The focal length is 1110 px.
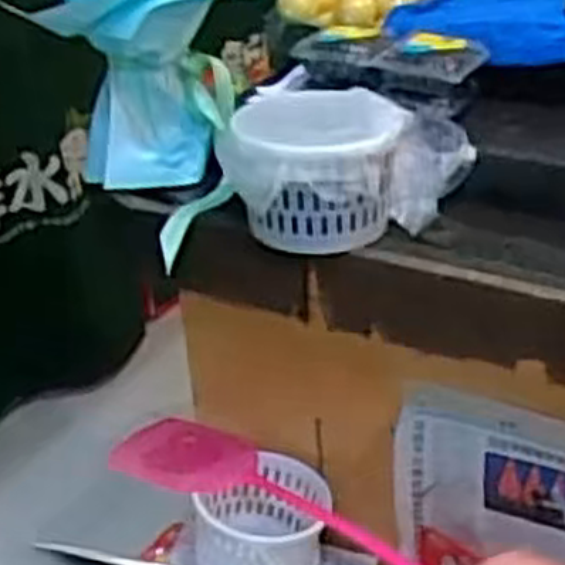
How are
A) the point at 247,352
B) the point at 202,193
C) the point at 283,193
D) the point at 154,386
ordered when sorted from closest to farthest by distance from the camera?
the point at 283,193 → the point at 202,193 → the point at 247,352 → the point at 154,386

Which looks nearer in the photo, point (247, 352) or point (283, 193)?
point (283, 193)

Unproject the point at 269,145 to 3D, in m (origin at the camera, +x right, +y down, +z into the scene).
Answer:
(-0.013, -0.137, 1.122)

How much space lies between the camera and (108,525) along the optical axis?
6.816 feet

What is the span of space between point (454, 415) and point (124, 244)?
43.89 inches

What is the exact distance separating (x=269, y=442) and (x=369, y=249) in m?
0.477

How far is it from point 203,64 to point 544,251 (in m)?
0.476

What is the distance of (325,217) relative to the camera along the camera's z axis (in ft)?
3.755

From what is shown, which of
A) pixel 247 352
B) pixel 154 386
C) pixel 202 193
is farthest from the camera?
pixel 154 386

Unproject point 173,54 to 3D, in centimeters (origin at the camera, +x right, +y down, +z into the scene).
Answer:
(-12.7, -26.7, 132.3)

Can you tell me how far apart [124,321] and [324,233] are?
4.117 feet

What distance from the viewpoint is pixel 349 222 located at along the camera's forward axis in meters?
1.153

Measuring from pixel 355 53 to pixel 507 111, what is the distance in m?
0.186

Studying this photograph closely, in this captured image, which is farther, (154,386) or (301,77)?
(154,386)

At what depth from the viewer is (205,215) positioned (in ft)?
4.214

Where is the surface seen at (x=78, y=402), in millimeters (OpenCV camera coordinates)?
(-427, 252, 2336)

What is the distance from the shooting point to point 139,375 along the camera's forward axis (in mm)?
2411

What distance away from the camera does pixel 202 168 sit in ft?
4.489

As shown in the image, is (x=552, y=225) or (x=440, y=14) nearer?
(x=552, y=225)

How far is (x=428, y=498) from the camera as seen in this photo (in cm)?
136.1

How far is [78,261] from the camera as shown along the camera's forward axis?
2254mm

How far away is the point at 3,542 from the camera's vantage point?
2.068m

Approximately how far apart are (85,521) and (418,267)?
117.3 centimetres
